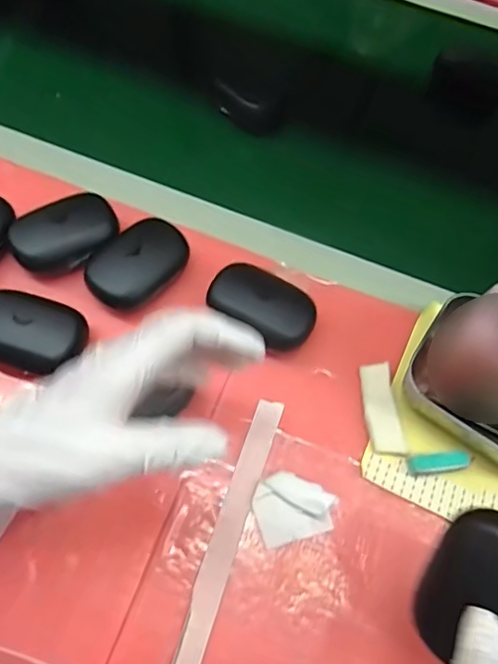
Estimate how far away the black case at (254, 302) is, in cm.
40.9
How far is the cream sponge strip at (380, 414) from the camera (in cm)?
39.3
